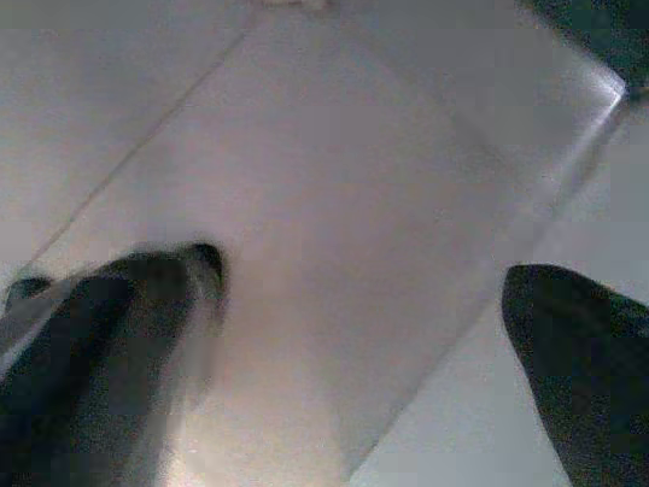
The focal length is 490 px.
**Question:** Which one is farther, camera-wise: pixel 601,403 or pixel 291,352?
**Answer:** Pixel 291,352.

**Question:** Of pixel 569,379 and pixel 444,112, which lies nearer to the camera?
**Answer:** Pixel 569,379.

**Question:** Pixel 568,394 further away than pixel 10,200? Reply YES or NO.
**Answer:** NO.

**Question:** Estimate how far from the lens pixel 210,435 is.
**Answer:** 0.607 m.

**Question:** how far away is pixel 291,352 from pixel 210,435
**Answer:** 0.145 m.

